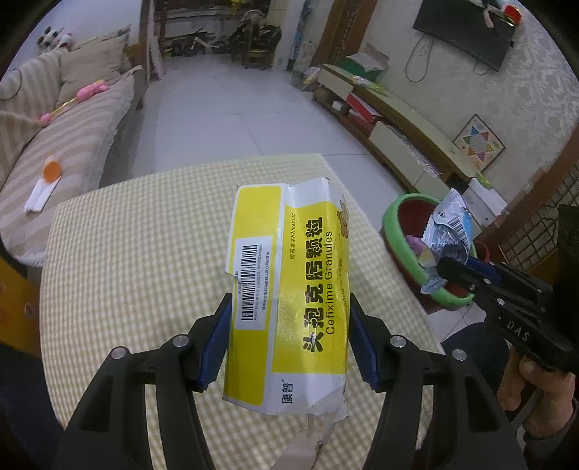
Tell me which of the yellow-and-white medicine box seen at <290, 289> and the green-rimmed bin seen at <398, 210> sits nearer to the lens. the yellow-and-white medicine box
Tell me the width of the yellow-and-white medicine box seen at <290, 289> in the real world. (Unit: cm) 5.3 cm
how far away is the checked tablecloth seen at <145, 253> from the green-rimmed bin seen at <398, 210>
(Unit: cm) 40.5 cm
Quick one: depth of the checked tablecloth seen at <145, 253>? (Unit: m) 0.237 m
